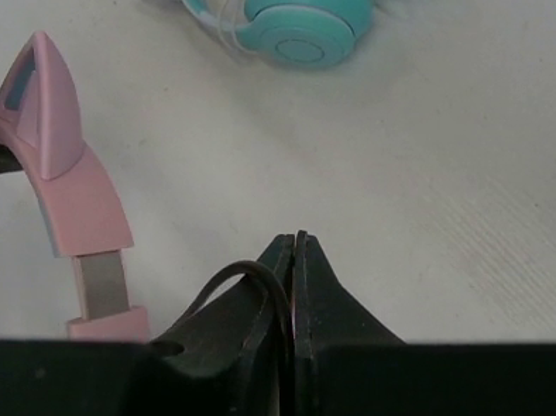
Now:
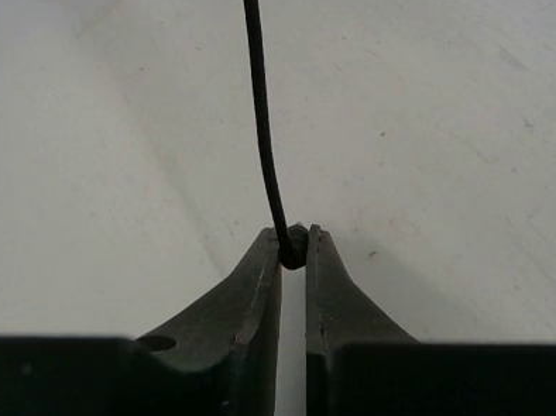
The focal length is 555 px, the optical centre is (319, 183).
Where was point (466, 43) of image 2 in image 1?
[214, 219]
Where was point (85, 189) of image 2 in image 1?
[48, 304]
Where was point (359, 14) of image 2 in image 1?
[165, 202]
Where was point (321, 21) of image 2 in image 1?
[148, 205]
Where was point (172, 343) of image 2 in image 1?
on the gripper
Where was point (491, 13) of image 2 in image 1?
[224, 202]
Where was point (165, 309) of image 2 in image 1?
hidden
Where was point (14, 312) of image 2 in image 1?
hidden
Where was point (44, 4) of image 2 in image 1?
out of view
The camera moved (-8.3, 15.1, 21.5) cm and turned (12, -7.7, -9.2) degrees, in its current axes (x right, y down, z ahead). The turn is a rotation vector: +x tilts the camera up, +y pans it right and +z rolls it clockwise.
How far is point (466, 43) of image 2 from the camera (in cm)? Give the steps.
In image 1: (214, 219)
Lens distortion: small
With the camera's turn undone = (214, 219) rotated by (-12, 7.7, 9.2) degrees = (274, 325)
Disparity in y = 325 - 43 = 282 px
Pixels from centre = 325 - 183 = 142 px
Depth = (focal length · move down - pixels from centre · move ahead) / disparity = (555 · 15.1 - 142 · 21.5) / 282 = (8380.5 - 3053) / 282 = 5327.5 / 282 = 18.9 cm
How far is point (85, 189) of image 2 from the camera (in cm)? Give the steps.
In image 1: (48, 304)
Lens distortion: small
With the camera's turn undone = (48, 304) rotated by (-12, 7.7, 9.2) degrees = (97, 381)
Disparity in y = 381 - 189 = 192 px
Pixels from centre = 381 - 183 = 198 px
Depth = (focal length · move down - pixels from centre · move ahead) / disparity = (555 · 15.1 - 198 · 21.5) / 192 = (8380.5 - 4257) / 192 = 4123.5 / 192 = 21.5 cm
